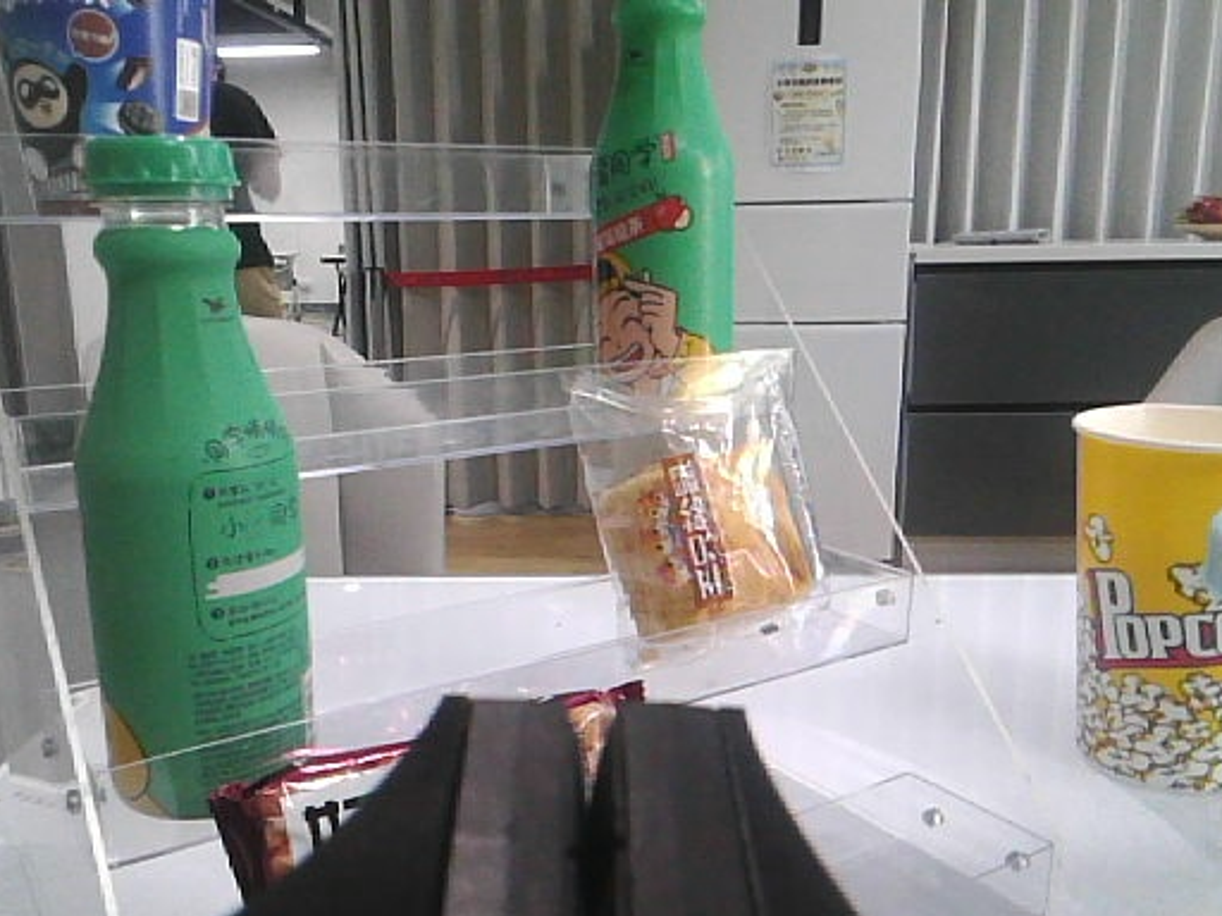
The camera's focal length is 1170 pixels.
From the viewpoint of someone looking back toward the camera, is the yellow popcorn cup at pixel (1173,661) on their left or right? Left
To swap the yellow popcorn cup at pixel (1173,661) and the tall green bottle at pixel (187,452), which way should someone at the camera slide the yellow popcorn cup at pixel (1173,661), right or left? Left
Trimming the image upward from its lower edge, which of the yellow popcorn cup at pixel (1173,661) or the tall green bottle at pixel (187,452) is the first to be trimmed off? The yellow popcorn cup
